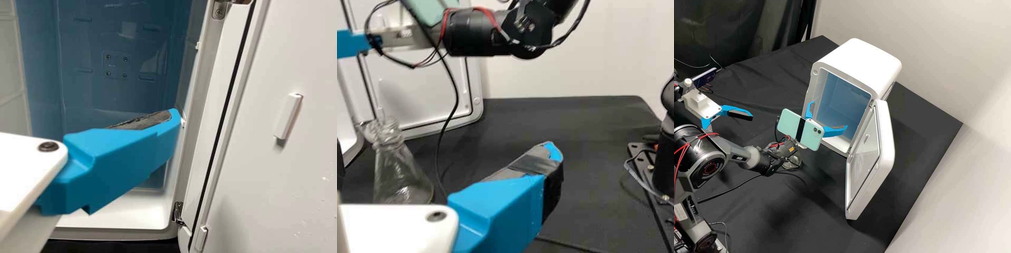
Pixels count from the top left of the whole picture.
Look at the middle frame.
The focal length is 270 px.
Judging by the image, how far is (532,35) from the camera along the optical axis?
0.28m

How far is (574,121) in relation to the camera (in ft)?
2.06

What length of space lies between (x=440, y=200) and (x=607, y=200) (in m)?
0.24

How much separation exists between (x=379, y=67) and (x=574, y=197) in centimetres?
44.6

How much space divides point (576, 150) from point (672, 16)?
1.524 feet

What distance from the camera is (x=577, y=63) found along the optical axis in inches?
29.32

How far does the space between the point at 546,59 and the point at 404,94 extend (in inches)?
15.40

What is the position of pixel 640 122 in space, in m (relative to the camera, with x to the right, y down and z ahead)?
(0.300, -0.009, 0.593)

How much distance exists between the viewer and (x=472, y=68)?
0.63 m

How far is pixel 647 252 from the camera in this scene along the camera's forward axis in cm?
29.3

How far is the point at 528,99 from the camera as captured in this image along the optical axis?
0.80 metres

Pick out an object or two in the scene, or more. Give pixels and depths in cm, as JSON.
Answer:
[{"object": "flask", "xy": [392, 167], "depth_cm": 36.3}]

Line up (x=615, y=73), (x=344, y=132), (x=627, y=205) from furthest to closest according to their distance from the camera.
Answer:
(x=615, y=73)
(x=344, y=132)
(x=627, y=205)

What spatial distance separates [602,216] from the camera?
0.35 meters

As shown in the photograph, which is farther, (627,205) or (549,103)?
(549,103)

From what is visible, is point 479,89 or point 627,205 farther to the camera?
point 479,89

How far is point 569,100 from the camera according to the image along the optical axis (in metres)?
0.76

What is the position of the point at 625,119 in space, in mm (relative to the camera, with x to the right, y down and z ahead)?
(279, -17, 618)
